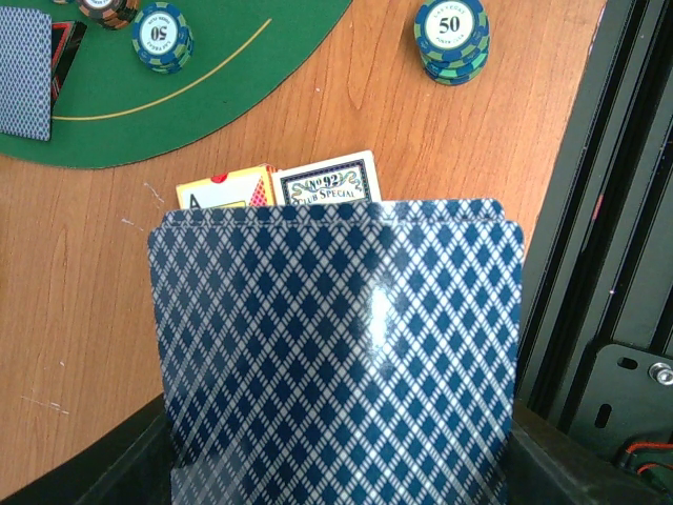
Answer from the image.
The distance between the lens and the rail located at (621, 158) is 25.0 centimeters.
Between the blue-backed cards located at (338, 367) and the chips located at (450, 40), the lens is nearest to the blue-backed cards.
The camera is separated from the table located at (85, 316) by 31.5 centimeters.
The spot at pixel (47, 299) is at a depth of 32.1 centimeters.
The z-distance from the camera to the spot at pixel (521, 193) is 25.1 centimeters.
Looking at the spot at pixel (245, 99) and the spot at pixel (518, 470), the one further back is the spot at pixel (245, 99).
